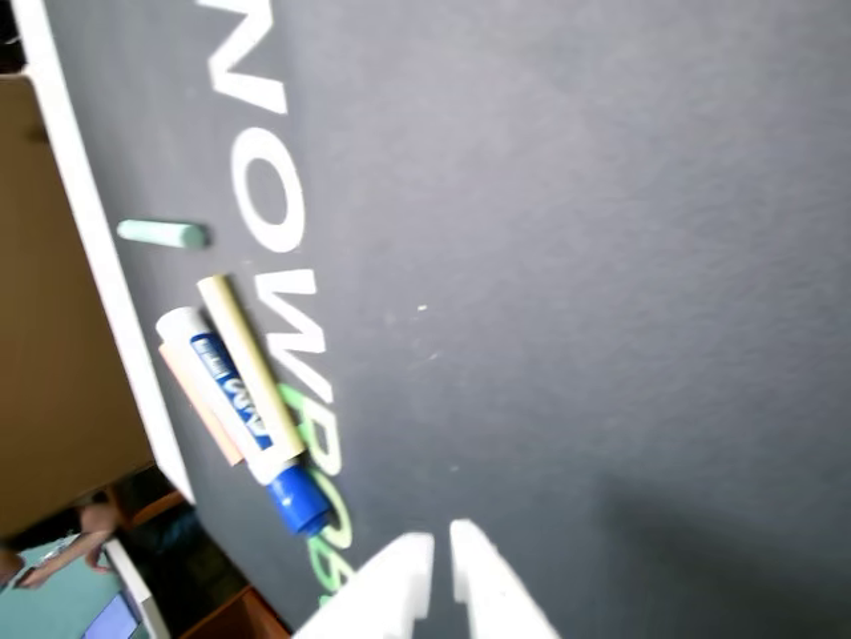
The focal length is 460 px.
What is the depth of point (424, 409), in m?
0.131
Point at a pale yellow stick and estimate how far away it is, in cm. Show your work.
Pixel: (214, 289)
Edge pixels: (209, 278), (293, 455)
Apparent size = sqrt((293 - 209)^2 + (455 - 278)^2) = 196 px
Actual size ≈ 8.0 cm
Depth = focal length * actual size / apparent size = 460 * 8.0 / 196 = 18.8 cm
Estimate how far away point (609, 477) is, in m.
0.096
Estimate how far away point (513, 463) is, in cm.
11.4
